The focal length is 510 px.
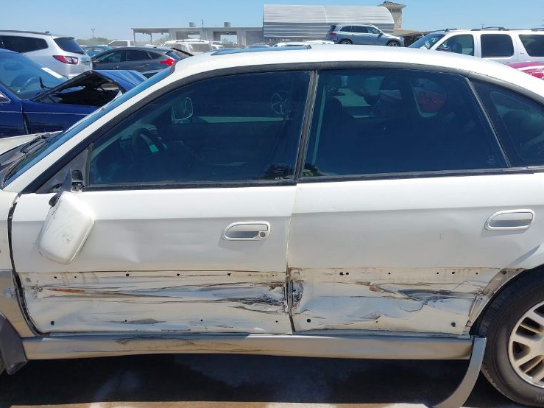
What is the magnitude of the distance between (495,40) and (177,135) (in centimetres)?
1177

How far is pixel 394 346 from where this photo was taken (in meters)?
2.41

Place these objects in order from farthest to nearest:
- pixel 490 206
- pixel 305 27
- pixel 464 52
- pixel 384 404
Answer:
pixel 305 27
pixel 464 52
pixel 384 404
pixel 490 206

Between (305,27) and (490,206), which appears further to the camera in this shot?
(305,27)

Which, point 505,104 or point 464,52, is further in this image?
point 464,52

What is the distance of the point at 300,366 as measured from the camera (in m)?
2.99

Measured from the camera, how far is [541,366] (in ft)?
8.22

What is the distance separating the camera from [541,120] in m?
2.38

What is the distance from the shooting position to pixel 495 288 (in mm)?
2333

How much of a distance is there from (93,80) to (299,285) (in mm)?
4185

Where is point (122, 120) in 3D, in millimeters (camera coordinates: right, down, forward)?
(-695, -388, 2401)

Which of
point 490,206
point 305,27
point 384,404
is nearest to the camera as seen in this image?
point 490,206

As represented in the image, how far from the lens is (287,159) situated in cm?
238

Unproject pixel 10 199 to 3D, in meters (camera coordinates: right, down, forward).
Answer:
(-1.19, -0.02, 2.36)

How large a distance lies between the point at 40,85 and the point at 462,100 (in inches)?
207

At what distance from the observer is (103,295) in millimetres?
2416

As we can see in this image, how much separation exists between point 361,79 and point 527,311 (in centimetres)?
135

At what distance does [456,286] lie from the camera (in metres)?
2.33

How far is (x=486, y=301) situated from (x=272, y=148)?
4.05ft

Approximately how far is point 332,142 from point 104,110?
1.14 meters

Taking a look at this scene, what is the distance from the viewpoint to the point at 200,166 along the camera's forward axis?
2.44 metres

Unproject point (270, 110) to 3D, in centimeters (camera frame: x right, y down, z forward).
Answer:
(-1, -46, 250)

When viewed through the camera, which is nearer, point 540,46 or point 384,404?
point 384,404
